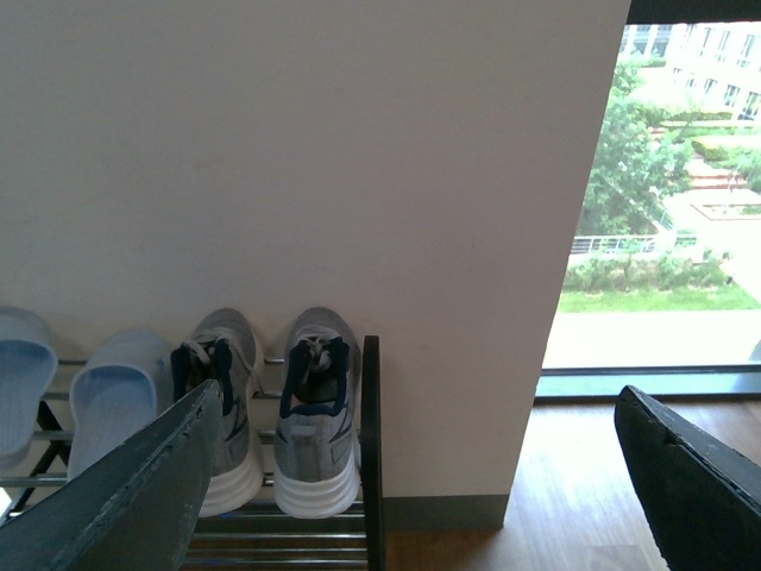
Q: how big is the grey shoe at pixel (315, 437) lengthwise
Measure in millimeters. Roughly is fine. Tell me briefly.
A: It comes to about 232 millimeters.
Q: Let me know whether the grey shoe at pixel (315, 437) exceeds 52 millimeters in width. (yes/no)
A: yes
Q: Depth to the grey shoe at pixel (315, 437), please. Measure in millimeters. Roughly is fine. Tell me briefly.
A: Somewhere near 459 millimeters.
